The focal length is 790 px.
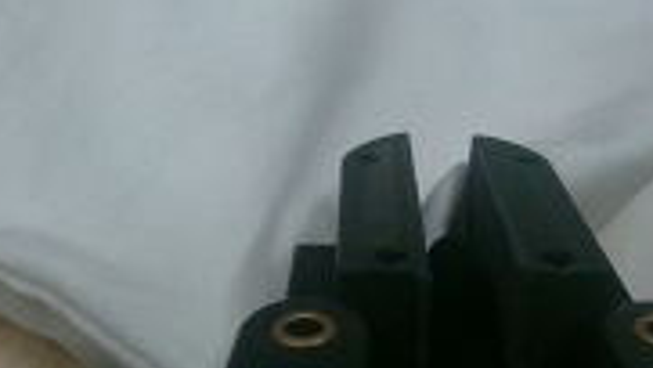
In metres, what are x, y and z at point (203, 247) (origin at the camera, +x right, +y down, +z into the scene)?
(-0.022, 0.011, 0.146)

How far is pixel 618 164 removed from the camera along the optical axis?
13.9 cm

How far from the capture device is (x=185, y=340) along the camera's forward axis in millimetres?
126

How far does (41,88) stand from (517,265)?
4.94 inches

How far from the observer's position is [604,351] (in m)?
0.069

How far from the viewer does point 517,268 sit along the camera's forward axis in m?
0.077

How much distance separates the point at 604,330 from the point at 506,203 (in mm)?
22

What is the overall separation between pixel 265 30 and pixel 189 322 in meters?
0.081

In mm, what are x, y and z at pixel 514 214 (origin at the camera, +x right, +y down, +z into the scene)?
(21, 3, 86)

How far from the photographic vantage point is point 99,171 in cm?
15.9

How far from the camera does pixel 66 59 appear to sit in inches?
6.87

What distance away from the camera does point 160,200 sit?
0.509ft

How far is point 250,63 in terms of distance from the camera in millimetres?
179

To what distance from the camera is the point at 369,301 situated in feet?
0.253

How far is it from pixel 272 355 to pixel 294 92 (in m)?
0.112

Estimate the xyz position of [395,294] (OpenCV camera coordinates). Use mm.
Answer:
(7, 11, 77)
